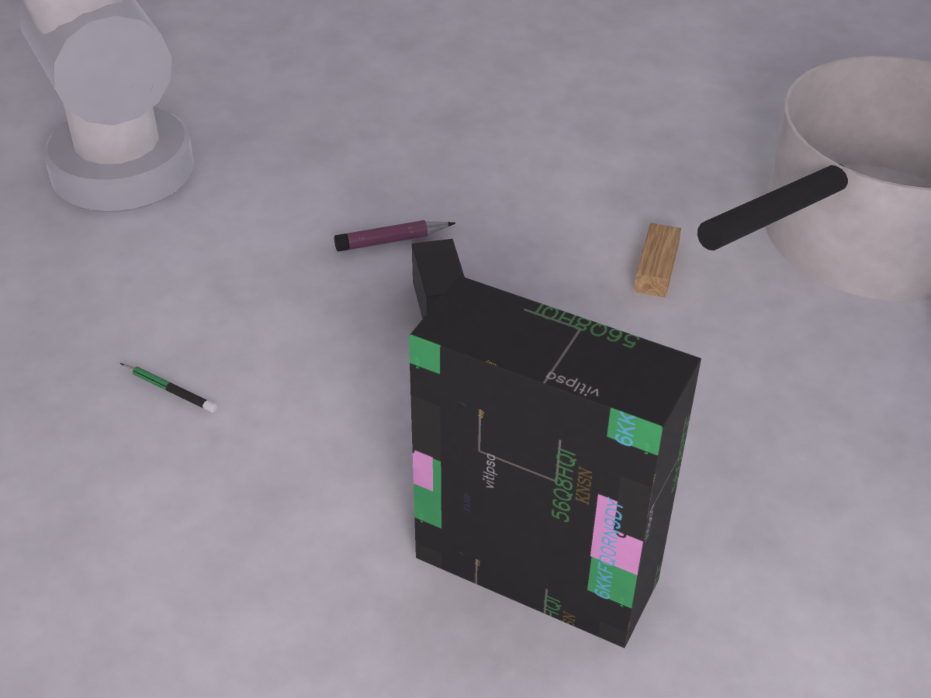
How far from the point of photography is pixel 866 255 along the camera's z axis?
39.48 inches

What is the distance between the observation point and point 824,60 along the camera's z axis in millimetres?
1309

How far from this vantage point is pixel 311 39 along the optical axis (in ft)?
4.369

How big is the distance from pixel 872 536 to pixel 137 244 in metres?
0.645

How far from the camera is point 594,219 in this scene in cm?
110.4

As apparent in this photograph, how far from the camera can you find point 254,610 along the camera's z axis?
31.53 inches

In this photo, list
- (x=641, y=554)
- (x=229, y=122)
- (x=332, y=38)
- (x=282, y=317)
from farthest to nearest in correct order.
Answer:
(x=332, y=38)
(x=229, y=122)
(x=282, y=317)
(x=641, y=554)

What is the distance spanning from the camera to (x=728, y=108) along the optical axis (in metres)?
1.238

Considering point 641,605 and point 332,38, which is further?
point 332,38

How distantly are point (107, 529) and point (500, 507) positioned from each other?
0.934 ft

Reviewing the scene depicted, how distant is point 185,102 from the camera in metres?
1.238

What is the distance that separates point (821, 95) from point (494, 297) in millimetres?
525

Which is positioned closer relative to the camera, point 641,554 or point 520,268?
point 641,554

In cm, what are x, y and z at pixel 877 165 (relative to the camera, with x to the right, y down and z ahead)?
(38.6, -17.2, 116.1)

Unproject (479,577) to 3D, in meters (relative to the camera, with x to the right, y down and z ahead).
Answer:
(0.009, 0.149, 0.810)

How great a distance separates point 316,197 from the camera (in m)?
1.126

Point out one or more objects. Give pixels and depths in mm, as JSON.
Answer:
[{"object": "block", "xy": [657, 260], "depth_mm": 1032}, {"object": "marker", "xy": [388, 234], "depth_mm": 1068}]

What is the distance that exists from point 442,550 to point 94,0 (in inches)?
21.08
